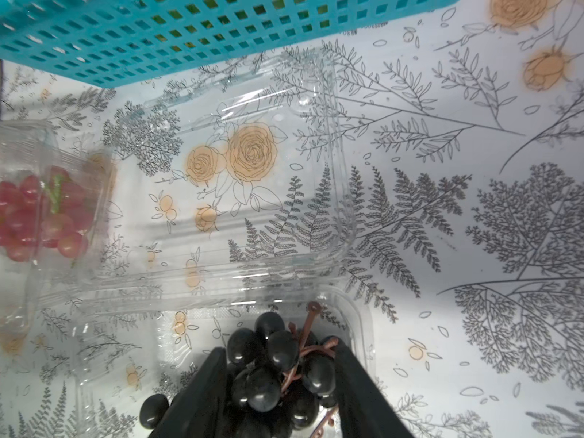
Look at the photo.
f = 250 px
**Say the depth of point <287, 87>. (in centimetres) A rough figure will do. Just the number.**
18

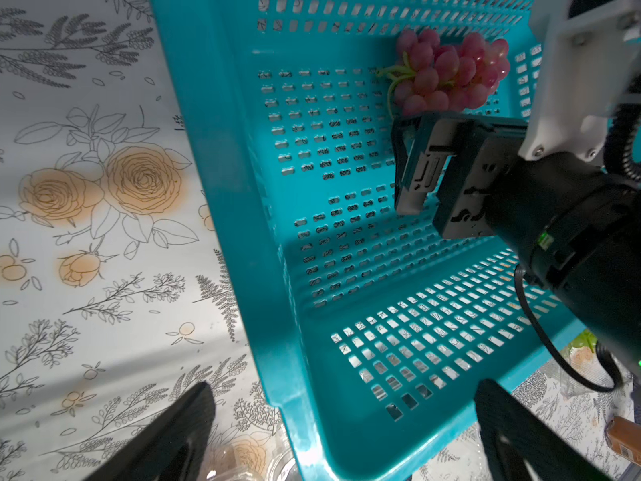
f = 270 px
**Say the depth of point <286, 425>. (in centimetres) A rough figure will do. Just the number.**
12

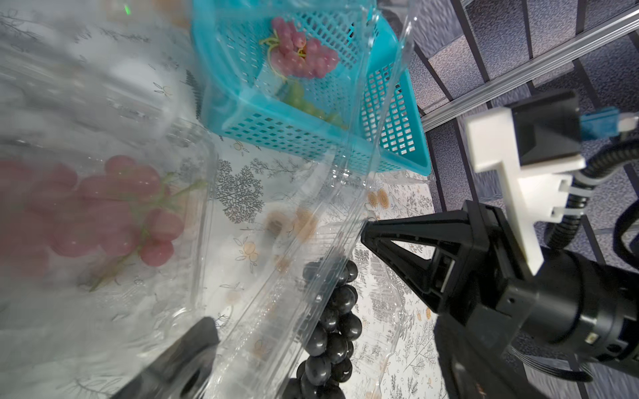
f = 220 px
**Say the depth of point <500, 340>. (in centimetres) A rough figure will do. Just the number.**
13

